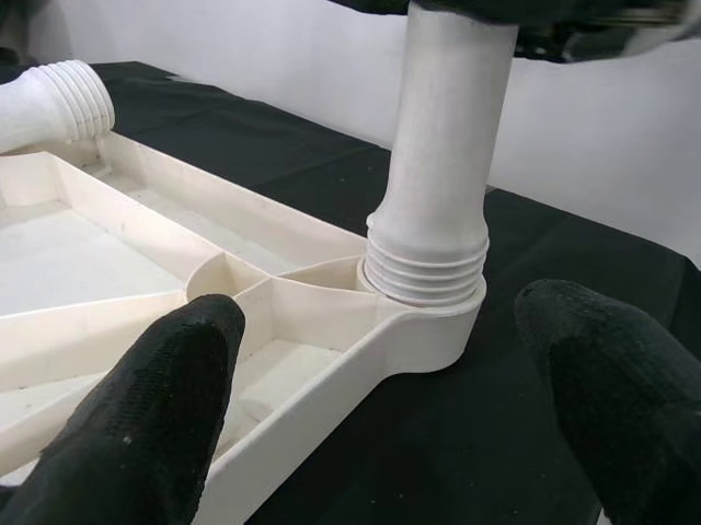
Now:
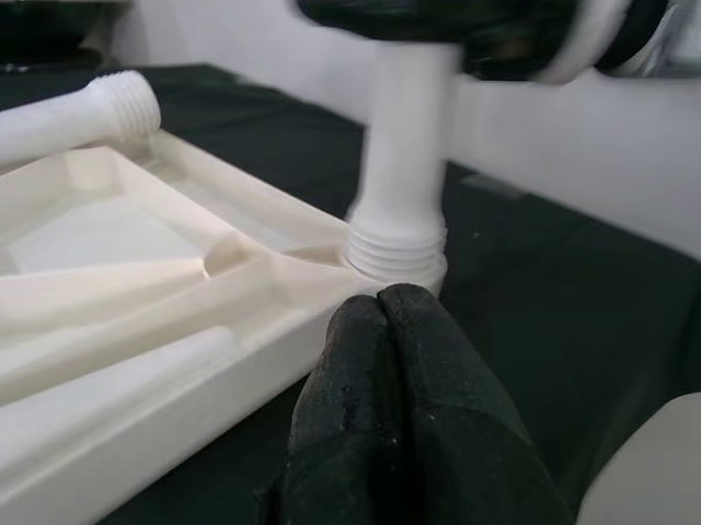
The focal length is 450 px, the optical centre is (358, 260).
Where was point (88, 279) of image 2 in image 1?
[38, 327]
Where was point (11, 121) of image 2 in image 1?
out of view
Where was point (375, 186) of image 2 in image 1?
[412, 188]
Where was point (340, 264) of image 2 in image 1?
[360, 288]
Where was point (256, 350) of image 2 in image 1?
[292, 411]
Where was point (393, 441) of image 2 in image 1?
on the gripper
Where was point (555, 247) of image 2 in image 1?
[569, 247]
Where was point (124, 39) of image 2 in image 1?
[44, 35]
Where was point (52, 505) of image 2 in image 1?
out of view
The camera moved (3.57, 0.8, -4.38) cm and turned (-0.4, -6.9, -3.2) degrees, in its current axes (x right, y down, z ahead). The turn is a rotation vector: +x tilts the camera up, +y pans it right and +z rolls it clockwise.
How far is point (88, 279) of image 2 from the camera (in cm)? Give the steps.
Same point in image 1: (38, 327)
Lens distortion: small
Corrected for the turn = (38, 327) rotated by (0.4, 6.9, 3.2) degrees = (111, 304)
Shift in y = 304 - 279 = 25 px
Pixels from centre = 304 - 260 = 44 px
Depth = (focal length · move down - pixels from centre · move ahead) / shift = (450 · 0.8 - 44 · (-4.38)) / 25 = (360 - (-192.72)) / 25 = 552.72 / 25 = 22.1 cm
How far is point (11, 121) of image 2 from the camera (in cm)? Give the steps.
Same point in image 1: out of view, so can't triangulate
Depth ≈ 32.1 cm
